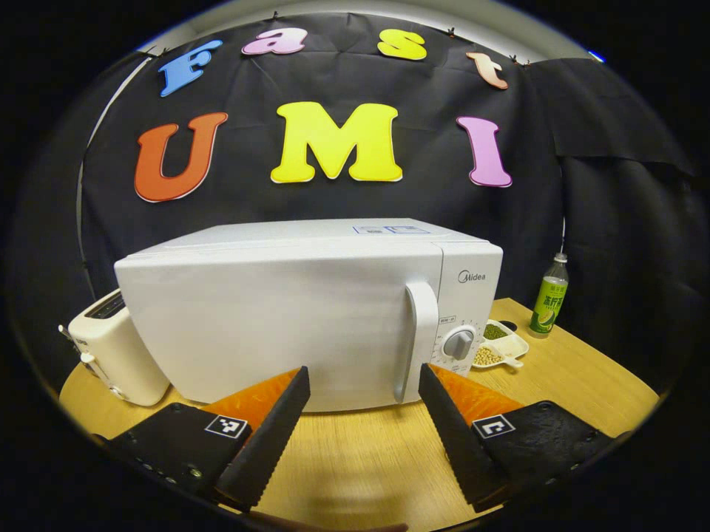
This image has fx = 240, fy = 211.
[INFO] the green-labelled bottle at (548, 299) vs the microwave oven at (289, 325) nearer: The microwave oven.
[INFO] the vertical handle at (419, 336) observed depth: 17.7 centimetres.
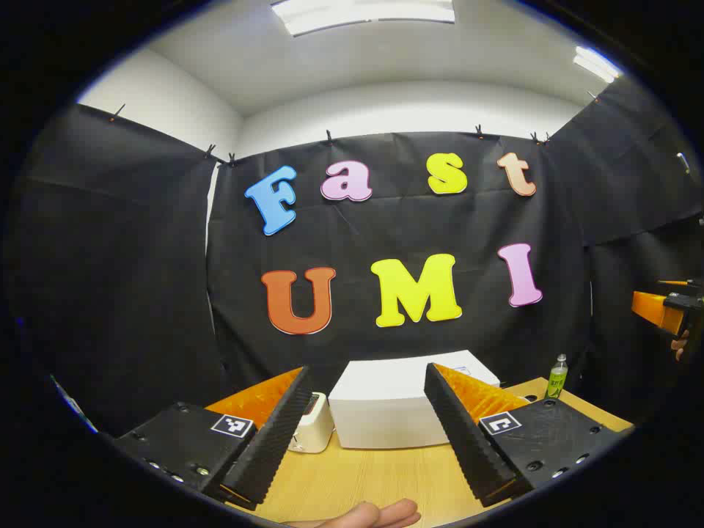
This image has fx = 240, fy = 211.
[INFO] pixel (378, 338) vs the microwave oven at (394, 403) nearer: The microwave oven at (394, 403).
[INFO] pixel (210, 210) observed depth: 93.0 centimetres.
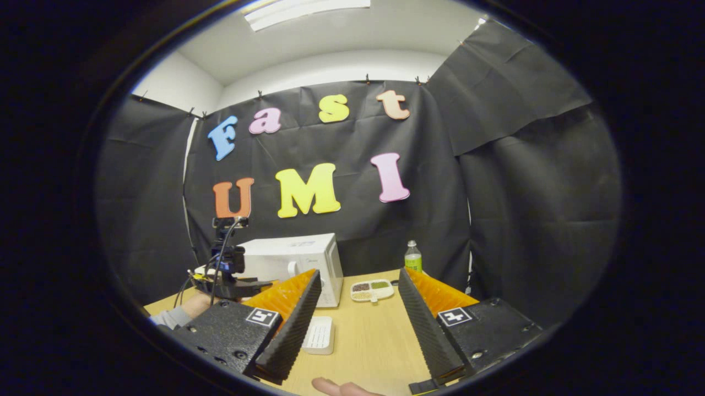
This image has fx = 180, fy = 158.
[INFO] pixel (472, 160) observed depth: 71.8 centimetres.
